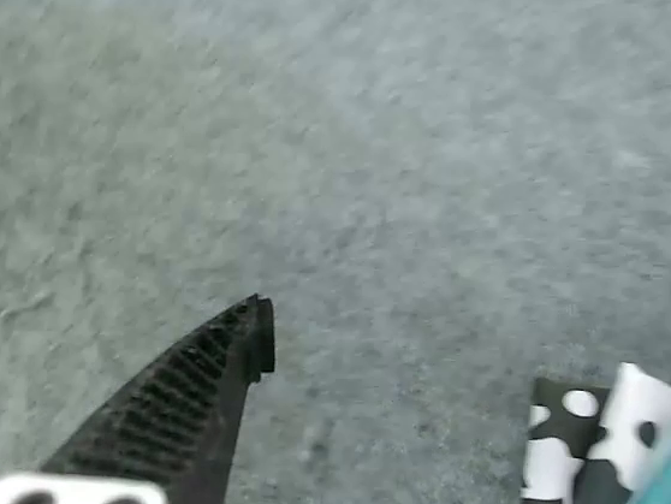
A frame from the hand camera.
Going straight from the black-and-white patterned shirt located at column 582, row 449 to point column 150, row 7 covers 25.7 centimeters.
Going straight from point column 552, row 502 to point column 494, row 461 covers 2.5 centimeters.
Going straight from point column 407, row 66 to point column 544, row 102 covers 6.0 centimeters.
